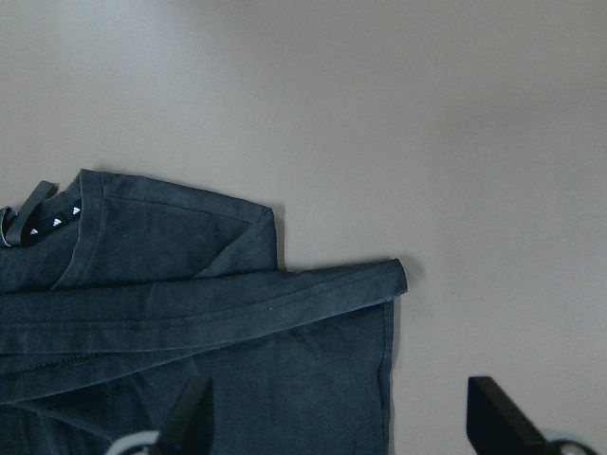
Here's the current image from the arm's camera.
Q1. In this photo, does the spot at <273, 354> lie less than 20 in from the point the shot was taken from? Return a boolean.
A1. True

Q2. Does the spot at <9, 196> appear deeper in the image than the spot at <448, 28>? Return a boolean.
A2. True

Q3. The spot at <4, 201> from the spot at <273, 354>, distance? (in inches) A rough figure will do.
A3. 10 in.

Q4. Find the distance between the spot at <196, 204> and the spot at <330, 170>. (in inches) A rough figure will do.
A4. 4 in.

Q5. Figure out whether the spot at <4, 201> or the spot at <487, 314> is nearer the camera.
A5. The spot at <487, 314>.

Q6. Find the real distance, not the image one, between the spot at <9, 196> and the spot at <487, 314>. (in inches) A rough figure will do.
A6. 15 in.

Q7. How far is the spot at <330, 170> from where the picture was taken? (in inches) A rough figure will do.
A7. 12 in.

